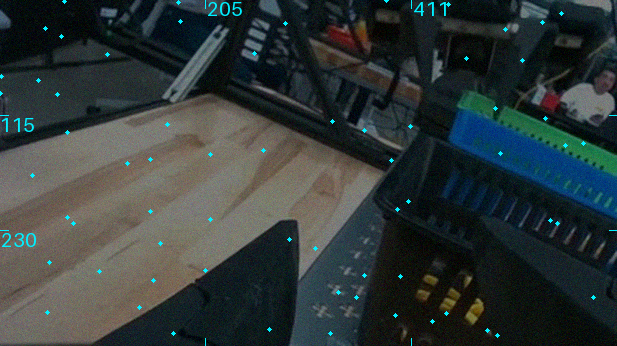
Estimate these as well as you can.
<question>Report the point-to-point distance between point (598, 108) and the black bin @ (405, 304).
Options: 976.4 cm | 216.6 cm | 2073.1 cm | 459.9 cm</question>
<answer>459.9 cm</answer>
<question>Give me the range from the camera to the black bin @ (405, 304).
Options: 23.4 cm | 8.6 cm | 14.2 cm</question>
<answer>14.2 cm</answer>
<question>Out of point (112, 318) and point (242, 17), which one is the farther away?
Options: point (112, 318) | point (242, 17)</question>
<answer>point (242, 17)</answer>
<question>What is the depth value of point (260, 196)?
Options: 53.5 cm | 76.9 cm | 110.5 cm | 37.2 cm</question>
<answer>53.5 cm</answer>
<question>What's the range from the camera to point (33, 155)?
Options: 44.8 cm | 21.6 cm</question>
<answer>44.8 cm</answer>
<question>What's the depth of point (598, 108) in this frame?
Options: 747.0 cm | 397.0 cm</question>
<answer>397.0 cm</answer>
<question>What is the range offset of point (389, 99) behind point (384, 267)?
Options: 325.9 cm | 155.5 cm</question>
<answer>155.5 cm</answer>
